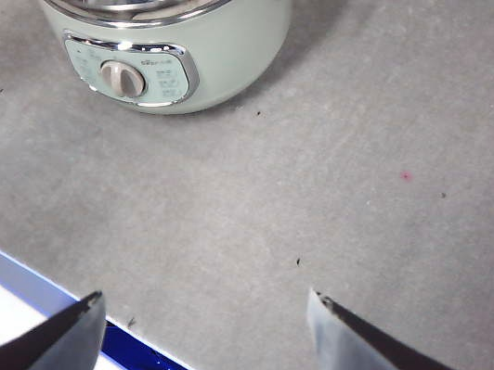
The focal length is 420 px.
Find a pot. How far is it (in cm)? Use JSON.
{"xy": [227, 45], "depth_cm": 35.8}
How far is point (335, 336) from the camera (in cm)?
11.2
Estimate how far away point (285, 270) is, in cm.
38.1
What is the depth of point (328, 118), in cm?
43.0
